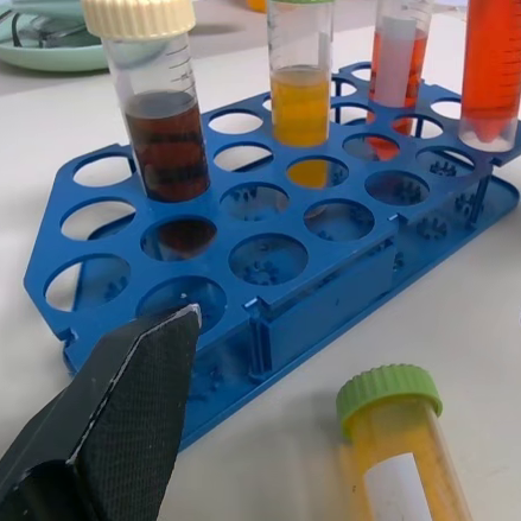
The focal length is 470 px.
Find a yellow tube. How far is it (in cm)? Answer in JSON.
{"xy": [388, 405], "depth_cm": 15.5}
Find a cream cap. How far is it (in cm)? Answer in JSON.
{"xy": [114, 16], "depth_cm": 14.3}
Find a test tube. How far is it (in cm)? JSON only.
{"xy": [500, 17], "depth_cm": 19.6}
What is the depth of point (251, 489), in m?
0.153
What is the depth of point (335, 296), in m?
0.182
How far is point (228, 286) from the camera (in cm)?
15.9
